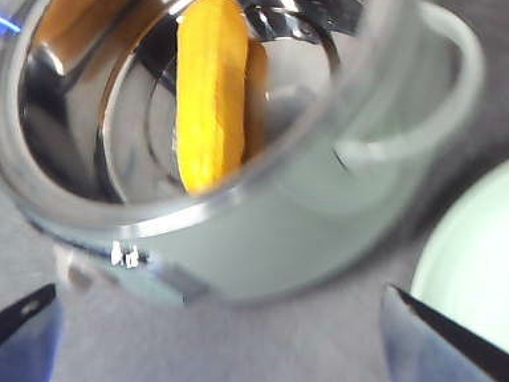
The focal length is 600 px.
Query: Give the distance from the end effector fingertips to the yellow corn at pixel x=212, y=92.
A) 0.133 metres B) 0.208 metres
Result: B) 0.208 metres
